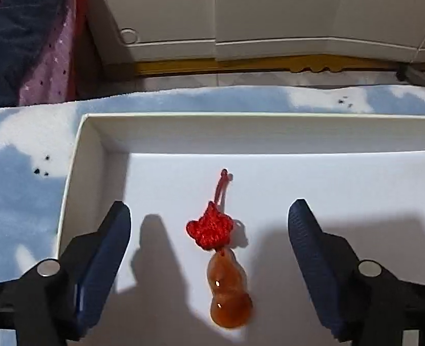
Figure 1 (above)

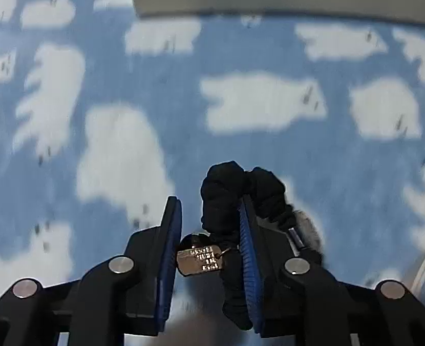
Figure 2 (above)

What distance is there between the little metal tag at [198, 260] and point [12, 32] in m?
0.256 metres.

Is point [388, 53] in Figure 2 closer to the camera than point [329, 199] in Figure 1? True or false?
False.

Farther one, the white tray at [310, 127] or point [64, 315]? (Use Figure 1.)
The white tray at [310, 127].

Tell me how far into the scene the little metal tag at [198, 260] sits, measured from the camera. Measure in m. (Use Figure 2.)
0.101 metres.

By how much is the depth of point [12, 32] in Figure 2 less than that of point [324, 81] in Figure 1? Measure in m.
0.895 metres.

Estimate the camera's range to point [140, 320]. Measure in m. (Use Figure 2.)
0.066 metres.

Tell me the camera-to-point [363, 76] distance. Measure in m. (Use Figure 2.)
0.198 metres.

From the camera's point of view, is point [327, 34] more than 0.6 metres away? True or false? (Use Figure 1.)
True.

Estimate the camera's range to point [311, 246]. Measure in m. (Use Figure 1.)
0.094 metres.

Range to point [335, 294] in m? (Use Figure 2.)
0.066 metres.

